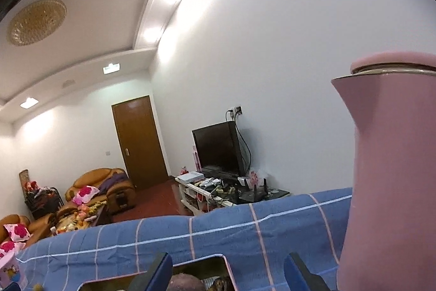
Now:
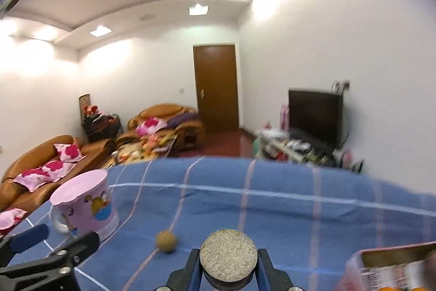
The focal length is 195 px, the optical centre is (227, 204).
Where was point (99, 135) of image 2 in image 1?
[42, 210]
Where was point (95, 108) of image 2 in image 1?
[34, 183]
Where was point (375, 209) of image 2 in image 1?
[131, 249]
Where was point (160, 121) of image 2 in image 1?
[92, 188]
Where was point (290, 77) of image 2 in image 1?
[195, 117]
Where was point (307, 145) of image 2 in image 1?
[217, 180]
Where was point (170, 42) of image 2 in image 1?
[91, 105]
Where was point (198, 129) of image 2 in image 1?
[128, 189]
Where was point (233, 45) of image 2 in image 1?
[148, 96]
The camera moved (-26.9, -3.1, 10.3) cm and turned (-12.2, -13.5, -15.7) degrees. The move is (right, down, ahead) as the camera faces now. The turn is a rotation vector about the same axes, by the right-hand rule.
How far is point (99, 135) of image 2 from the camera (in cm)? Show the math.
Match in image 1: (42, 210)
Lens distortion: too large to triangulate
Depth ≈ 299.3 cm
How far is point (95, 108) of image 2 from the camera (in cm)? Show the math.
Match in image 1: (34, 183)
Lens distortion: too large to triangulate
Depth ≈ 294.1 cm
